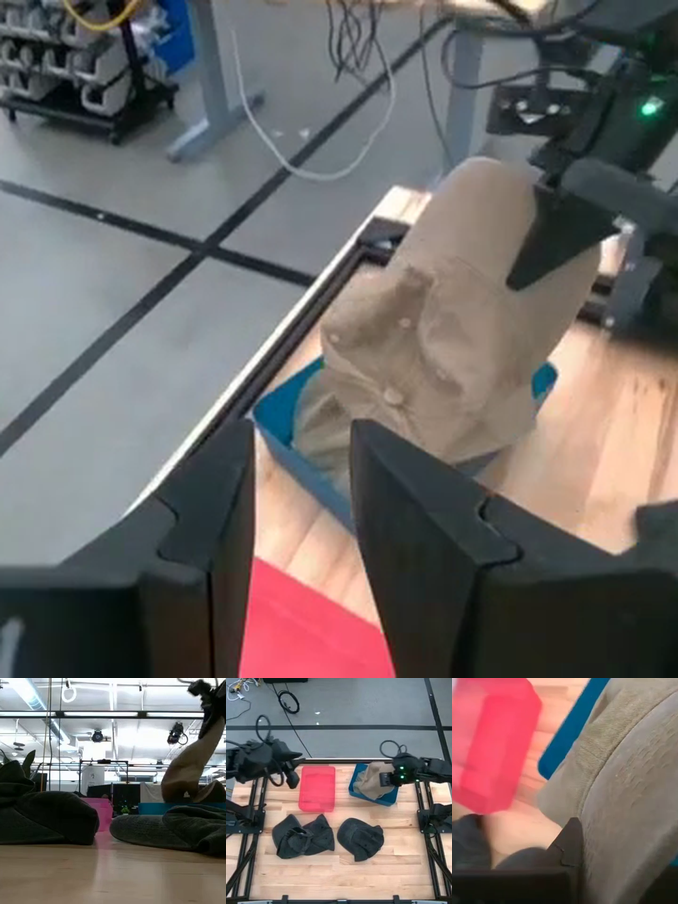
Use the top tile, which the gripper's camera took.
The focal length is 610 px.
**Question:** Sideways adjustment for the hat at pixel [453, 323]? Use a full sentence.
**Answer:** The horizontal offset in the image from the tool tip to the hat at pixel [453, 323] is 14.0 cm right.

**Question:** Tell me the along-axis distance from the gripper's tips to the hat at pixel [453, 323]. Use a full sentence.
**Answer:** Along the tool axis, the hat at pixel [453, 323] sits beyond the tool tip by 33.6 cm.

